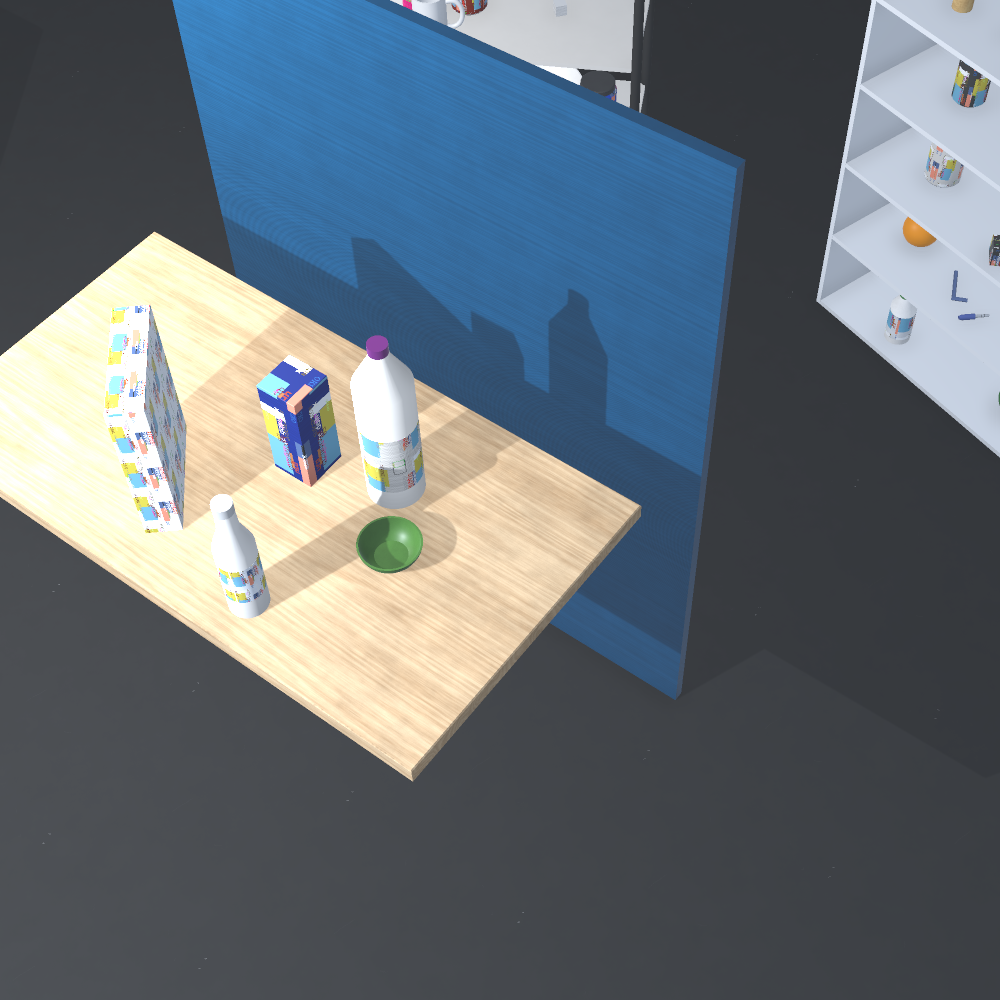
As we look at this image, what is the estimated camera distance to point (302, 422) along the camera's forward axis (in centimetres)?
224.4

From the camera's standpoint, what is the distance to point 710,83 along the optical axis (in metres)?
4.109

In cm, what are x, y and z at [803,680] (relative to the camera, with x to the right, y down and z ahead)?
(58.3, 34.7, 303.0)

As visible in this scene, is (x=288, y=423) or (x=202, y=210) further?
(x=202, y=210)

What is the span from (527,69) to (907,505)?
154.9 centimetres

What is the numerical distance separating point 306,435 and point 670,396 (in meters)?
0.546

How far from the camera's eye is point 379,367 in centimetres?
211.5

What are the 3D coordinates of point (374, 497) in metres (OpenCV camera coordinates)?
(-0.185, -0.004, 2.322)

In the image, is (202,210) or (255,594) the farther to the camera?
(202,210)

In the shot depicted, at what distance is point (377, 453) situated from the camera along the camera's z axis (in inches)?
87.54

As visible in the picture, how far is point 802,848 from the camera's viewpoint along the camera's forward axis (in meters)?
2.824

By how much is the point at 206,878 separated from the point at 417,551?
0.925m

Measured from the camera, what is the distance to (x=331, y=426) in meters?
2.319

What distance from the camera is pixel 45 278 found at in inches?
147.74

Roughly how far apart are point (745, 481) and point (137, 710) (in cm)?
132.6

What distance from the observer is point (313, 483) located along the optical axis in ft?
7.725

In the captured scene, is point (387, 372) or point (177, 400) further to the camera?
point (177, 400)

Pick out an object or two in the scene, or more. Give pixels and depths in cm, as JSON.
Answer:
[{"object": "box", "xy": [299, 420], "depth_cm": 223.5}]
